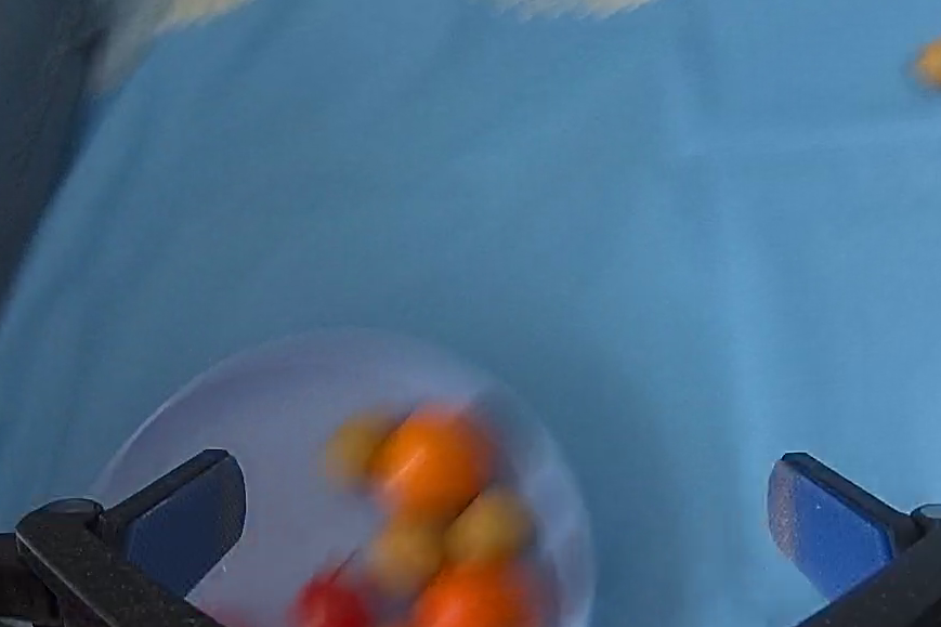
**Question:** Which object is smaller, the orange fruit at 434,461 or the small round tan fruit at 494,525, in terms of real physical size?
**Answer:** The small round tan fruit.

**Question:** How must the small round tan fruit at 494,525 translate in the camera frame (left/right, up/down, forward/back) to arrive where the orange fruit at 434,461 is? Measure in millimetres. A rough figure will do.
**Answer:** Left 21 mm, then up 22 mm, then forward 5 mm.

